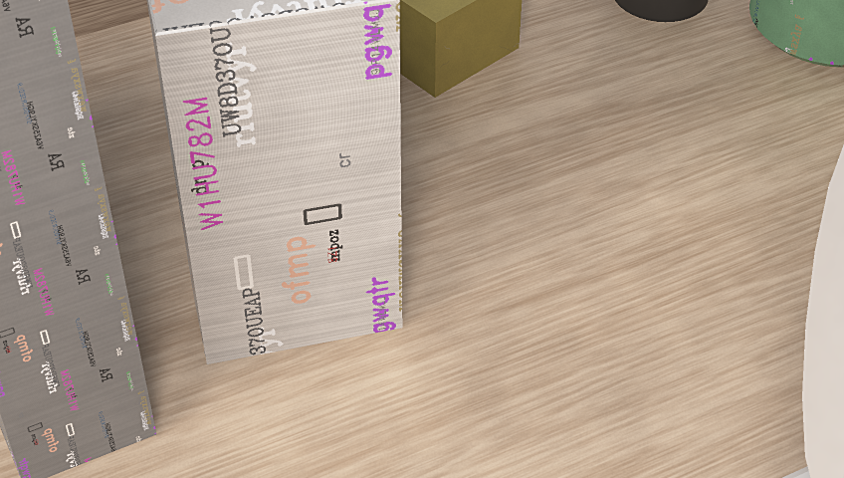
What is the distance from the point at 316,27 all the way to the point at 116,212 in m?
0.218

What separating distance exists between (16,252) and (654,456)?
268 mm

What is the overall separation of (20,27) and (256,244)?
0.546 feet

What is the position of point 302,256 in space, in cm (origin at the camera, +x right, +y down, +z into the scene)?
(-4.9, 0.7, 60.3)

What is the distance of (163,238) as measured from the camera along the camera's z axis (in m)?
0.690

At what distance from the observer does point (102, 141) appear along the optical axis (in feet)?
2.423

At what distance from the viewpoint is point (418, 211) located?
0.704m

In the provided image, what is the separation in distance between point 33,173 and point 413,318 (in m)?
0.216

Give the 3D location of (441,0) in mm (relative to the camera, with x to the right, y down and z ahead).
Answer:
(10, -121, 743)

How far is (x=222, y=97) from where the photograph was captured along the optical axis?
0.535 meters

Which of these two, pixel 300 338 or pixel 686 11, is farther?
pixel 686 11

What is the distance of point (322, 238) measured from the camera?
23.58 inches

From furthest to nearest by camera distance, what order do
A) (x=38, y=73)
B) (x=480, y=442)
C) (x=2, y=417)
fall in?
(x=480, y=442), (x=2, y=417), (x=38, y=73)

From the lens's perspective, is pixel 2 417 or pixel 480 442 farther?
pixel 480 442

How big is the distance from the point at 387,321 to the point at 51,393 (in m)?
0.153

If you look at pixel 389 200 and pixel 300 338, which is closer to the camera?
pixel 389 200

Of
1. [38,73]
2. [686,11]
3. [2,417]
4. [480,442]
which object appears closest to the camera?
[38,73]

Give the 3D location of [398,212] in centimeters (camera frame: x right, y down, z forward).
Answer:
(-1.0, -1.1, 59.9)

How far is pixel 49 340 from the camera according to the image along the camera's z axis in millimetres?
543

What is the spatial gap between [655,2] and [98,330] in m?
0.389

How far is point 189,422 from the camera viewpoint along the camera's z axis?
614 mm

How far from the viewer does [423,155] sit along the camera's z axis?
2.401ft

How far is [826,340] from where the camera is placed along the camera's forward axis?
16.86 inches
